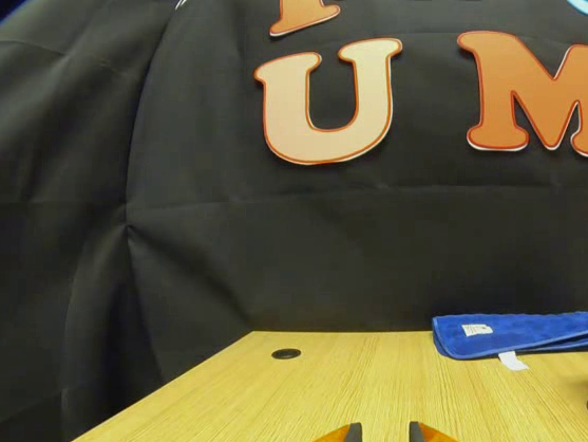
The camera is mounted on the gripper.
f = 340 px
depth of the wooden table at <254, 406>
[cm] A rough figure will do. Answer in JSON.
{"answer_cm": 40}
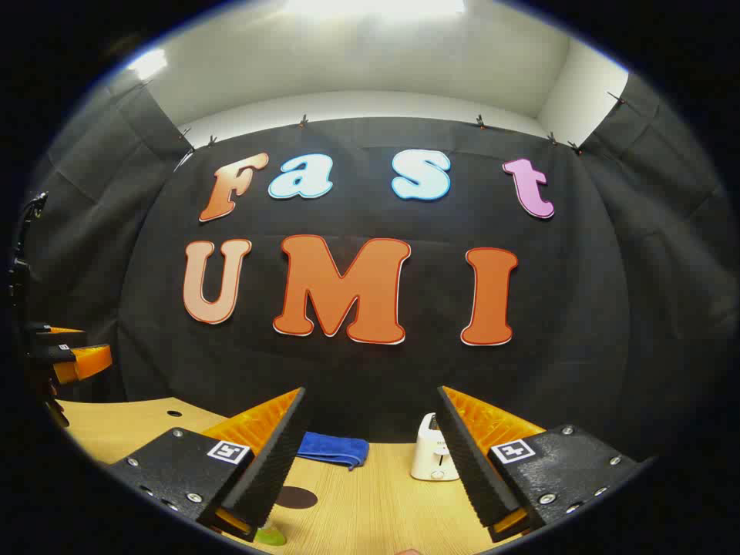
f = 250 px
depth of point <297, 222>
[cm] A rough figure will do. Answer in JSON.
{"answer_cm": 70}
